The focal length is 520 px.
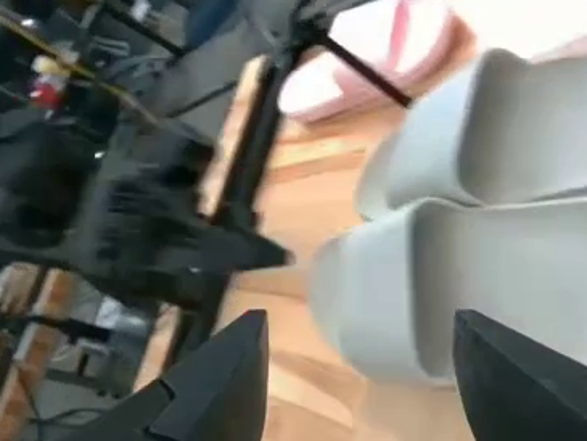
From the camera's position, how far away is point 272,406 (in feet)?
1.687

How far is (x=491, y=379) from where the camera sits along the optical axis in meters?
0.087

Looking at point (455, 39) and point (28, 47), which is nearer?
point (455, 39)

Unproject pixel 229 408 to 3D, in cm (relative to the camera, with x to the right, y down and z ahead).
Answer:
(-0.8, 2.5, 6.9)

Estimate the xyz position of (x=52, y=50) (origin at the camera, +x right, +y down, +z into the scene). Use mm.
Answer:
(-1789, -1260, 4030)

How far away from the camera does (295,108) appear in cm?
64.1

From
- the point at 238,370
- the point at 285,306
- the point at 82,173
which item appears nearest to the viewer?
the point at 238,370

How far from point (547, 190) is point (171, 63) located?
464.0cm

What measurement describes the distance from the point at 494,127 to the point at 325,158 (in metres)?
0.318

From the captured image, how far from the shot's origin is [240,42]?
11.229ft

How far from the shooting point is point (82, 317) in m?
1.577

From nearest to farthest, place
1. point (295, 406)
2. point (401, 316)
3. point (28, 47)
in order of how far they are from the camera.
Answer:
point (401, 316), point (295, 406), point (28, 47)

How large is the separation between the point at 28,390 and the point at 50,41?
10.735 ft

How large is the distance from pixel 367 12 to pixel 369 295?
0.358m

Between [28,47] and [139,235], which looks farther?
[28,47]

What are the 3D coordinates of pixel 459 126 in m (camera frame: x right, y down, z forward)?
(0.093, -0.053, 0.291)

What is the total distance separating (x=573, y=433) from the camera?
6.4 cm

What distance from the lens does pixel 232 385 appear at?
0.071m

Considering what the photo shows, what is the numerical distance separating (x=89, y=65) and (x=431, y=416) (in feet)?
14.433

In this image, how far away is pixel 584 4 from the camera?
0.392m

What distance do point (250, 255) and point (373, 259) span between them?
0.099 metres

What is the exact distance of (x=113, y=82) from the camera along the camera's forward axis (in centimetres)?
424.6

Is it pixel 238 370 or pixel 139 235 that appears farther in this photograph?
pixel 139 235
